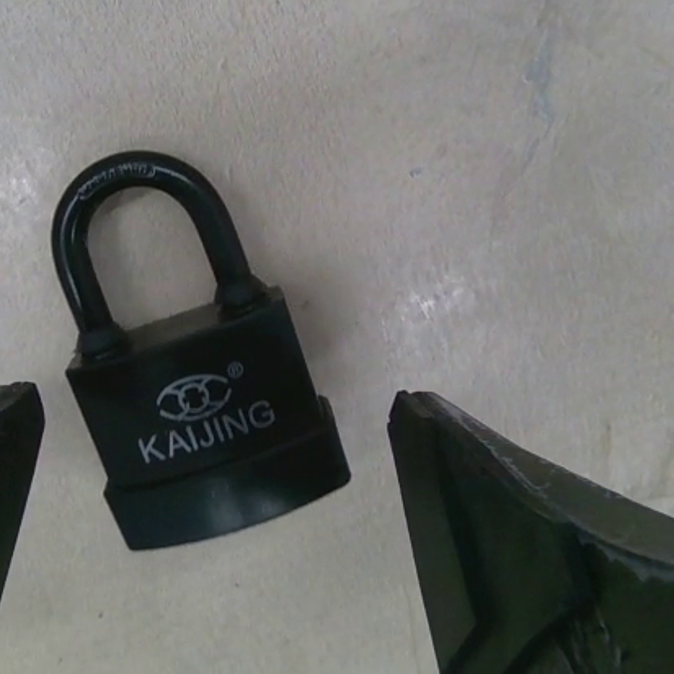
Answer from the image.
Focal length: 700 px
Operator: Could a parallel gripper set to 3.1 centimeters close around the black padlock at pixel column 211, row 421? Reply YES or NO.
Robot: NO.
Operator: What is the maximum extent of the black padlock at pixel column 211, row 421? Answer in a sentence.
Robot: The longest visible dimension of the black padlock at pixel column 211, row 421 is 8.8 centimeters.
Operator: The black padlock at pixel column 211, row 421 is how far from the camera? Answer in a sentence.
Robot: The range from the camera to the black padlock at pixel column 211, row 421 is 15.5 centimeters.
